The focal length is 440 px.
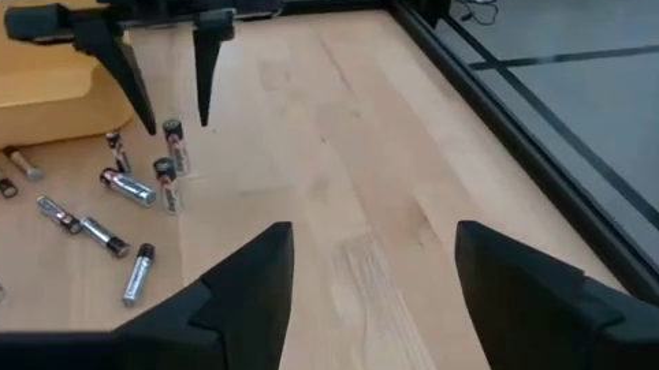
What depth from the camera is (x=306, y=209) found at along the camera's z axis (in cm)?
36.2

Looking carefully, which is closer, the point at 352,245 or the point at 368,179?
the point at 352,245

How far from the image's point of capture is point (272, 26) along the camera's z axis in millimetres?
574

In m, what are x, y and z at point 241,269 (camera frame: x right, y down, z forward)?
(-0.015, 0.015, 0.079)

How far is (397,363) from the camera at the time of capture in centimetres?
27.8

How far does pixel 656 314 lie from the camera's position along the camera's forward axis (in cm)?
6.4

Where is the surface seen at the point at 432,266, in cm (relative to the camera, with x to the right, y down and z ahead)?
(7.7, 6.1, 33.2)

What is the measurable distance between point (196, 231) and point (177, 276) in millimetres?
40

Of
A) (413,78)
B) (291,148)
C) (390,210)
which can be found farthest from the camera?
(413,78)

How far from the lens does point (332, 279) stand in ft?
1.044

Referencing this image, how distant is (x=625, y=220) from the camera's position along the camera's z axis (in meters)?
1.535

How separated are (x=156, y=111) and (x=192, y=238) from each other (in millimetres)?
168

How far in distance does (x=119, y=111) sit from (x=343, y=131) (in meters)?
0.206

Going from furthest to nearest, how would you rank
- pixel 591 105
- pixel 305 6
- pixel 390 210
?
pixel 591 105 → pixel 305 6 → pixel 390 210

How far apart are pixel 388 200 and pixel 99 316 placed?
22.8 centimetres

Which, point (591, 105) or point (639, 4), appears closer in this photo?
point (591, 105)

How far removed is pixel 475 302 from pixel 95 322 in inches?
10.54

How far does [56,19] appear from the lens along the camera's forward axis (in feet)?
0.964

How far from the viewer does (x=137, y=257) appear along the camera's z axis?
312 mm

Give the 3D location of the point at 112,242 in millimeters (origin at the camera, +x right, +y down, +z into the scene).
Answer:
(-153, 40, 316)

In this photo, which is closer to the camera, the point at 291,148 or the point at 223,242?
the point at 223,242

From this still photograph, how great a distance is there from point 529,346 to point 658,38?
3338mm

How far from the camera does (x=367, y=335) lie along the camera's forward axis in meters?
0.290
